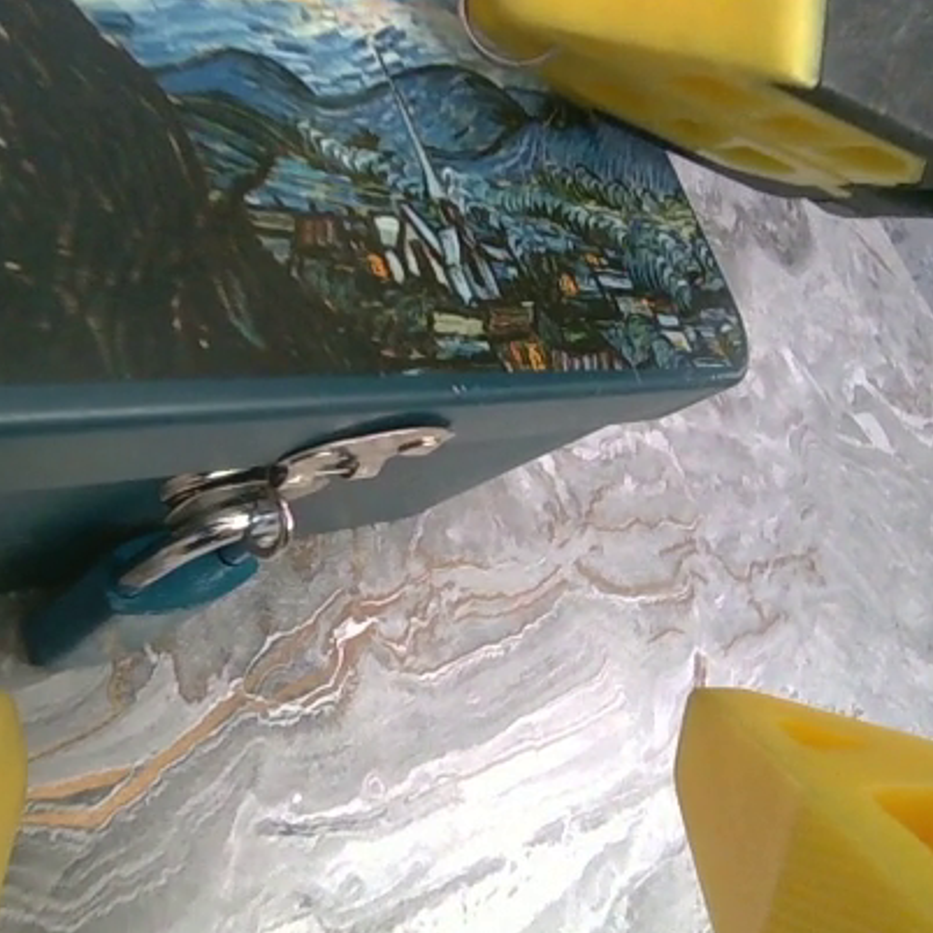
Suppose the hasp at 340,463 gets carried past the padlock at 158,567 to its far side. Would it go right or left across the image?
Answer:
left
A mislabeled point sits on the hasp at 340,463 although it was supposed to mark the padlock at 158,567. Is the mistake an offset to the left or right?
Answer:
right
